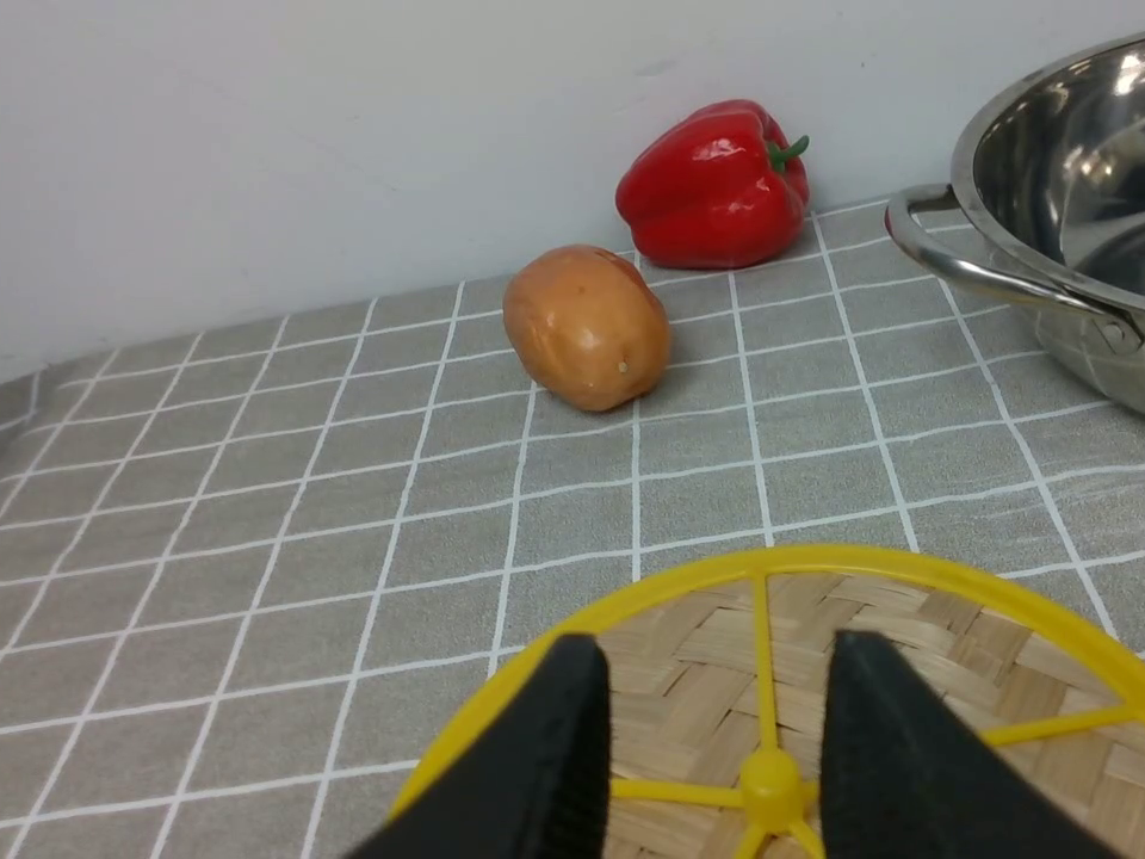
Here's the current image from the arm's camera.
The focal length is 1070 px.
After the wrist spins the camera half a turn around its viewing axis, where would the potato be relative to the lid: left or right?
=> right
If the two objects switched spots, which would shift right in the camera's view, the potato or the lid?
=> the potato
